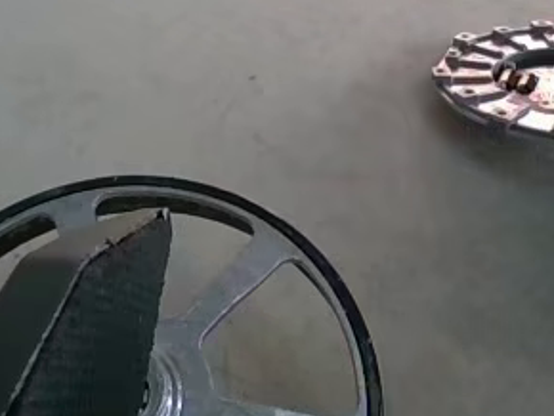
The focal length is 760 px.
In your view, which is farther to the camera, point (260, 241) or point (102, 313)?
point (260, 241)

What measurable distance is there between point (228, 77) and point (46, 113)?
0.054 metres

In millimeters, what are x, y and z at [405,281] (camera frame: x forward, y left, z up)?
(180, -31, -18)

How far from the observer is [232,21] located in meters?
0.252

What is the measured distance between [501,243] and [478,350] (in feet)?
0.121

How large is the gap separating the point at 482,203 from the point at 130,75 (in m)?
0.108

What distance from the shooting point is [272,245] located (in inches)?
6.65

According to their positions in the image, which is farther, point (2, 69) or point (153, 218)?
point (2, 69)

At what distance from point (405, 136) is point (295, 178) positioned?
1.58 inches

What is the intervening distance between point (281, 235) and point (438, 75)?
9.5cm

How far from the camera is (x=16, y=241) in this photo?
0.138 metres

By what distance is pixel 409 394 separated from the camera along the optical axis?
15.8cm

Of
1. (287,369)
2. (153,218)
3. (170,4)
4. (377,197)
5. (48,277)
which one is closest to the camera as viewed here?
(48,277)

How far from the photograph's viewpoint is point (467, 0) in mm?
285

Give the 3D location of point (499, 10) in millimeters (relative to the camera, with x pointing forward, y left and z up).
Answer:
(283, -87, 77)

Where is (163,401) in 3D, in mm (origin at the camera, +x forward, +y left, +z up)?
(133, 19, -33)

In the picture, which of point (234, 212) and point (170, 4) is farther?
point (170, 4)

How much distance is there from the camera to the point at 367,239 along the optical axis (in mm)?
189

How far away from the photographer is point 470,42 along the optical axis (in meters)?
0.253

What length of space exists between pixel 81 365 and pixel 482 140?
17.5cm

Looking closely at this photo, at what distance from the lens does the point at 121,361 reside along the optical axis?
0.281 feet

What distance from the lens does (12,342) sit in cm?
6.6

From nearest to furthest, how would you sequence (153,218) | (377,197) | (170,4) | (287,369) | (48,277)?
(48,277), (153,218), (287,369), (377,197), (170,4)
